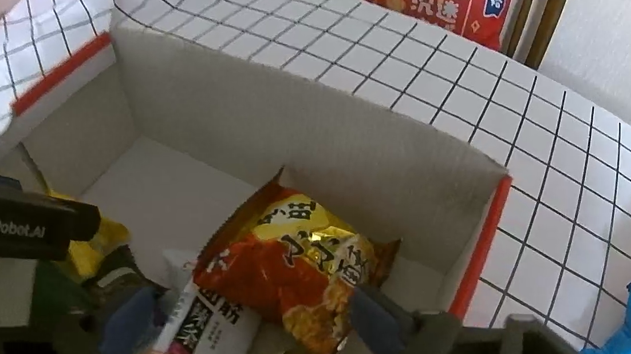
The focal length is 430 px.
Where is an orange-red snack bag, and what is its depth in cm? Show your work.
Location: (286, 259)
Opposite edges: (262, 317), (326, 210)
Size in pixels = sqrt((326 - 262)^2 + (317 - 210)^2) = 125 px
Real size ≈ 6.7 cm
Depth = focal length * real size / size in pixels = 430 * 6.7 / 125 = 23.0 cm
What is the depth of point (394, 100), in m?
0.367
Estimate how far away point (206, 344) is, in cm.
20.4
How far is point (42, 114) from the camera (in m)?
0.257
